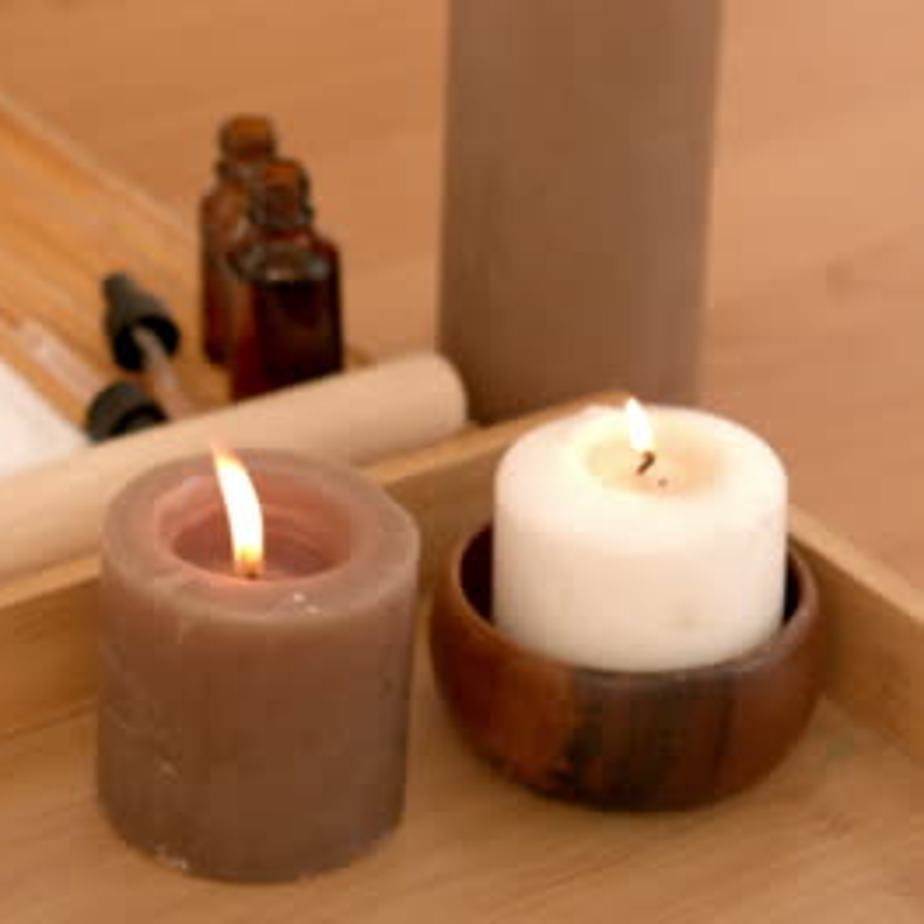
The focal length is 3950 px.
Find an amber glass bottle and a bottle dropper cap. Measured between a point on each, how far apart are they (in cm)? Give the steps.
Amber glass bottle: pixel (229, 222), depth ≈ 111.9 cm
Bottle dropper cap: pixel (134, 316), depth ≈ 112.5 cm
Gap across the image ≈ 3.8 cm
Depth gap = 112.5 - 111.9 = 0.6 cm
Total distance = √(gap across the image² + depth gap²) = √(3.8² + 0.6²) = 3.8 cm
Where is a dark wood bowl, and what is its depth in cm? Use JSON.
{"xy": [624, 705], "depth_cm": 89.2}
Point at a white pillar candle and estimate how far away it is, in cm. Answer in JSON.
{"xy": [642, 540], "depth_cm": 88.6}
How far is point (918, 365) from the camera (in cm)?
115.3
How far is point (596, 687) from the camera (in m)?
0.891
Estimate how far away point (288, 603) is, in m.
0.871
